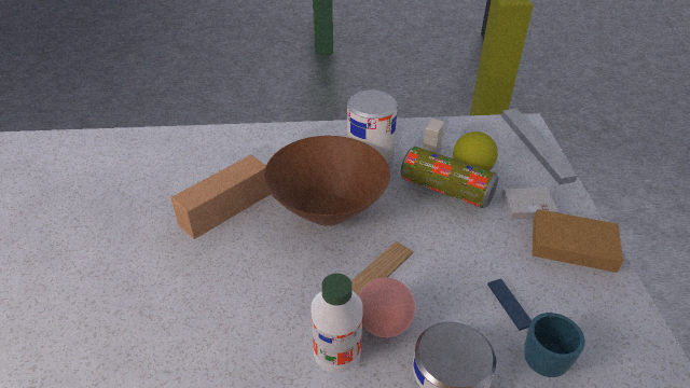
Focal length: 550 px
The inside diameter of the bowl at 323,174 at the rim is 17 cm.
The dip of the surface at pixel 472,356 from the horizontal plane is 0°.
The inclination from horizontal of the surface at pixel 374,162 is 58°.
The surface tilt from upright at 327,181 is 40°.
